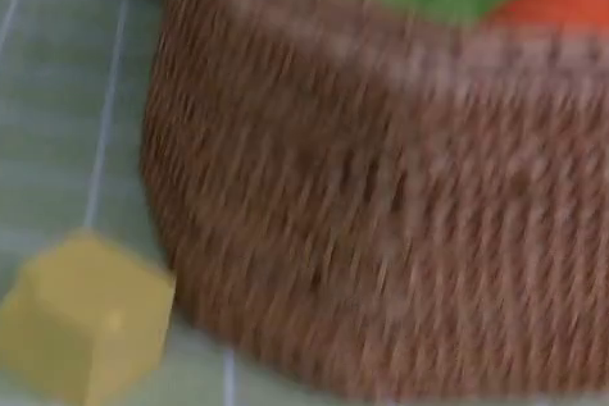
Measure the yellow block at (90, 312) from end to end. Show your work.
Physical size ≈ 4.5 cm
Edge pixels: (46, 396), (124, 249)
Apparent size = √((124 - 46)² + (396 - 249)²) = 166 px
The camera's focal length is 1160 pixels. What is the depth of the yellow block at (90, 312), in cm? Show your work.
Distance from the camera = focal length · physical size / apparent size = 1160 · 4.5 / 166 = 31.4 cm
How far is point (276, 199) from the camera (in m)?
0.310
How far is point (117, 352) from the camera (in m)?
0.308
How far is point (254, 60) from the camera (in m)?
0.296
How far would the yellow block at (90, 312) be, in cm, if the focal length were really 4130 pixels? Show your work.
Distance from the camera = focal length · physical size / apparent size = 4130 · 4.5 / 166 = 112.0 cm
